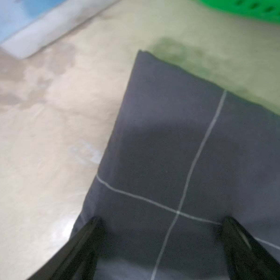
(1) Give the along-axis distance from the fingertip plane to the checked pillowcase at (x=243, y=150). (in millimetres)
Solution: Still 21 millimetres.
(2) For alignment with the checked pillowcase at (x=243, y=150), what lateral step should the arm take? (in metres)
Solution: Looks like 0.049 metres right.
